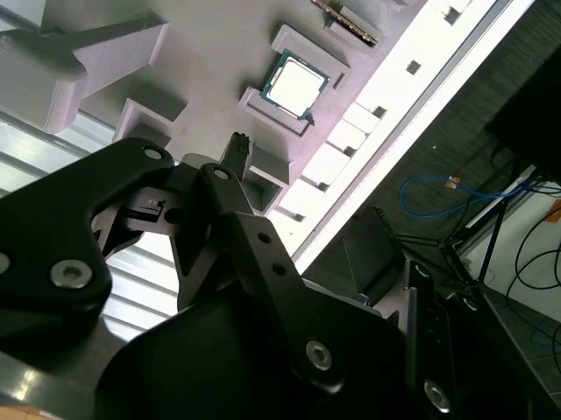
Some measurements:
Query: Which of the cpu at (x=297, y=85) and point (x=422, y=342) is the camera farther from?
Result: The cpu at (x=297, y=85)
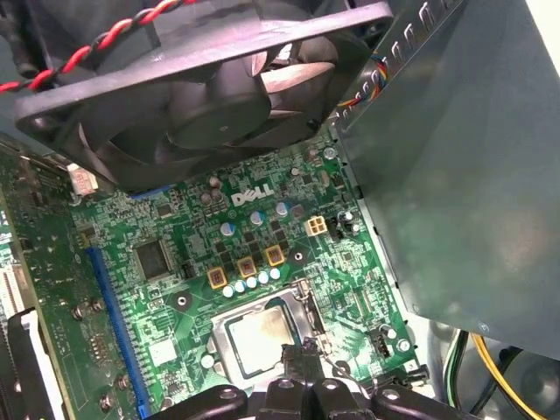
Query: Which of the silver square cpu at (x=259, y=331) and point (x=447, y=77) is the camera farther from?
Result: The silver square cpu at (x=259, y=331)
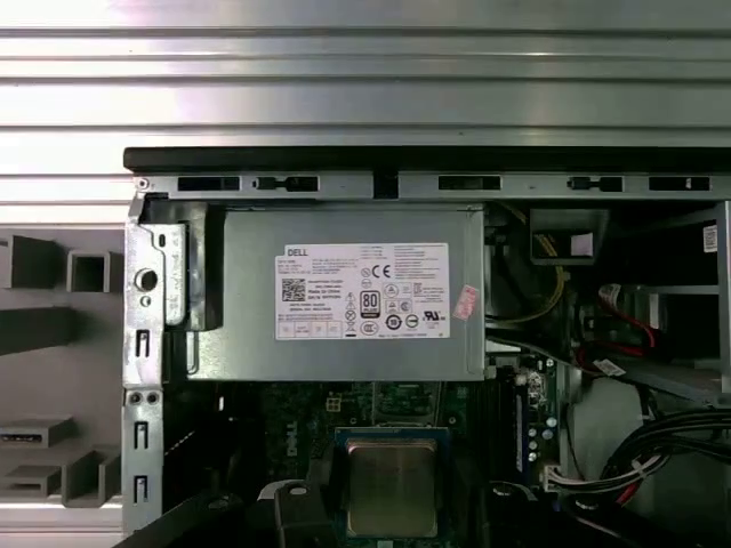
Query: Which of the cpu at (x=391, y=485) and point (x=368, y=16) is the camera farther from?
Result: Point (x=368, y=16)
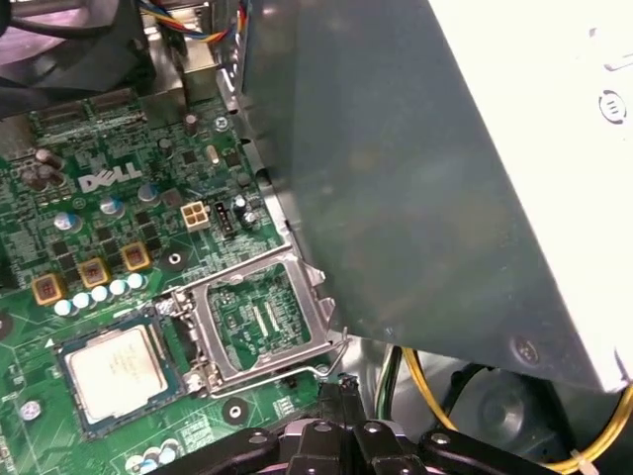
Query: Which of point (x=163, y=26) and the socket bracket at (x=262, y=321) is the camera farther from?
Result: The socket bracket at (x=262, y=321)
